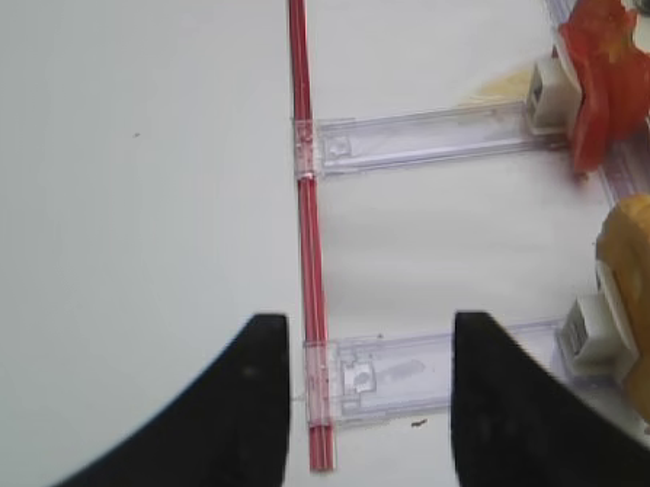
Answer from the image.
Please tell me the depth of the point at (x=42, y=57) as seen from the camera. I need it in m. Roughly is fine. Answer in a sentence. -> As far as I can tell, the point at (x=42, y=57) is 0.47 m from the camera.
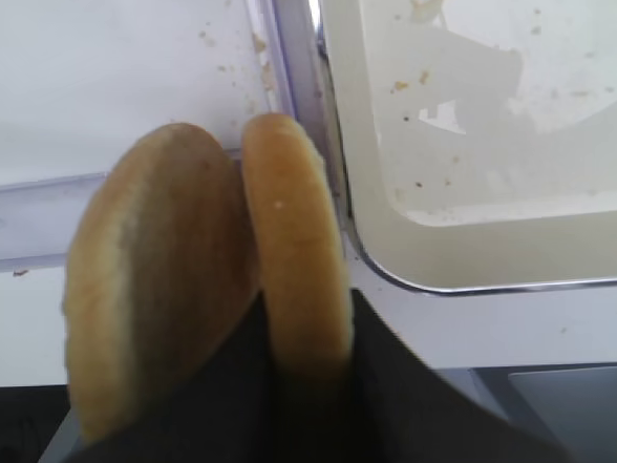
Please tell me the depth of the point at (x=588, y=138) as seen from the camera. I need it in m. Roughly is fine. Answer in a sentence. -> As far as I can tell, the point at (x=588, y=138) is 0.15 m from the camera.
